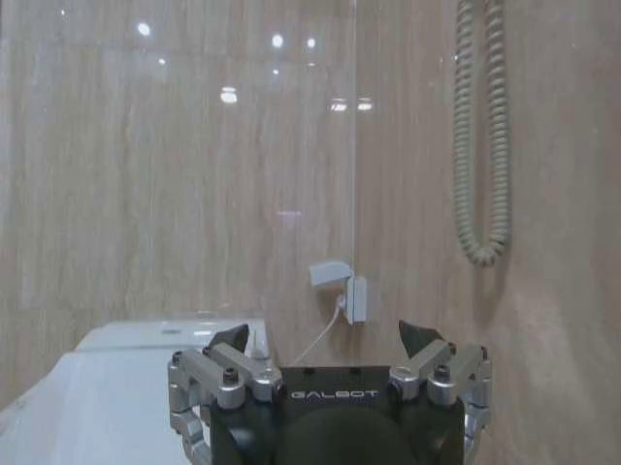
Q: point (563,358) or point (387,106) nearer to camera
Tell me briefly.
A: Going with point (563,358).
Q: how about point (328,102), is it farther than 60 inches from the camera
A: no
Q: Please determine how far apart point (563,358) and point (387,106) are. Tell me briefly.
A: Roughly 21 inches in a straight line.
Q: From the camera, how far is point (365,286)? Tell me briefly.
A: Around 34 inches.
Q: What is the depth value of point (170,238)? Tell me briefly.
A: About 38 inches.
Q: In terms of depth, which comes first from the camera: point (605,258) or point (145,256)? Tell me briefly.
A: Point (605,258) is in front.
